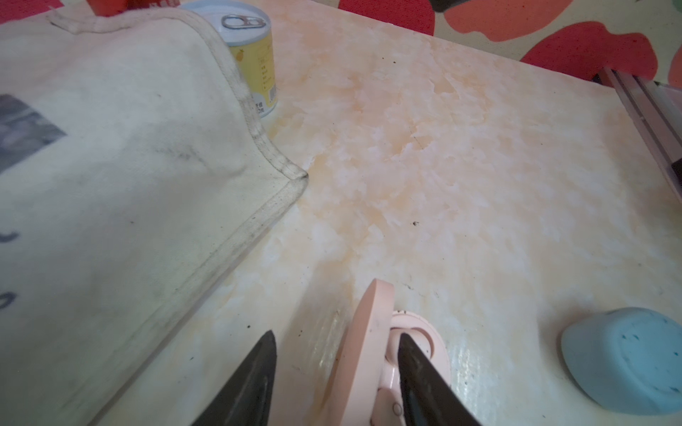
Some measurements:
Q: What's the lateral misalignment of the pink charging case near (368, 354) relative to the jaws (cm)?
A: 1.1 centimeters to the right
